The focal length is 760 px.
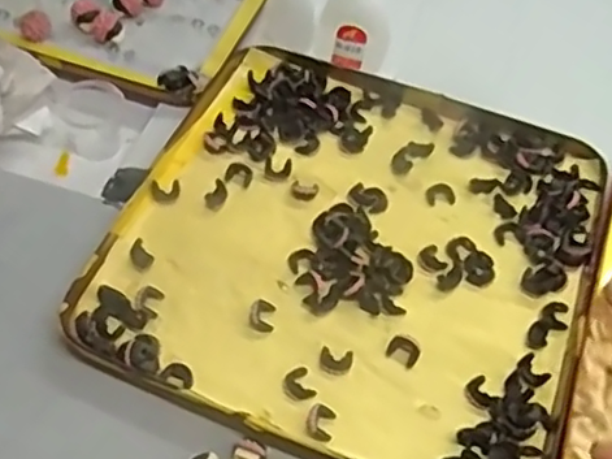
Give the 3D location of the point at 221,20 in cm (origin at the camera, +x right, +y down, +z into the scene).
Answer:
(-5.9, -14.5, 52.8)

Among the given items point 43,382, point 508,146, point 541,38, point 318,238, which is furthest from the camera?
point 541,38

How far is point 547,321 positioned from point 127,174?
0.813 ft

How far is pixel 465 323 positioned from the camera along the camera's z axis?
397 millimetres

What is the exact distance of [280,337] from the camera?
15.11 inches

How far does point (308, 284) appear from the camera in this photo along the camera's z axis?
1.324ft

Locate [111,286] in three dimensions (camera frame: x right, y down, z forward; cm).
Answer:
(-10.1, 3.0, 38.9)

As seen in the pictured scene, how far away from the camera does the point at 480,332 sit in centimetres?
39.4

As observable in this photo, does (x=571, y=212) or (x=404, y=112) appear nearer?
(x=571, y=212)

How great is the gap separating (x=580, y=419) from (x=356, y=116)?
0.720ft

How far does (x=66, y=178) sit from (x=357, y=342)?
0.200m

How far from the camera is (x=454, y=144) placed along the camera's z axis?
0.473 metres

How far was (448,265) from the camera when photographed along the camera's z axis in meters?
0.418

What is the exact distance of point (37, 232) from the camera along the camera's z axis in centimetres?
41.5

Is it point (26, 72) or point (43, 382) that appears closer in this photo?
point (43, 382)

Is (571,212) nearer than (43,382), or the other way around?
(43,382)

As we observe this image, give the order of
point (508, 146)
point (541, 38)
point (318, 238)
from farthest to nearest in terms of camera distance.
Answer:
point (541, 38)
point (508, 146)
point (318, 238)

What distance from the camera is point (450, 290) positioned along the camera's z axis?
1.347 feet

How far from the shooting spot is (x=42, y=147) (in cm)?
45.8

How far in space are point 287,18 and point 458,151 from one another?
0.152 m

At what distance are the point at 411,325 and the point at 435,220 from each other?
7.3 centimetres

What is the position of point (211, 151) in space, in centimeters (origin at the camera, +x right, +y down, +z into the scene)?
(-5.7, -4.7, 45.4)

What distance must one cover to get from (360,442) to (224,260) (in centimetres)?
12.2
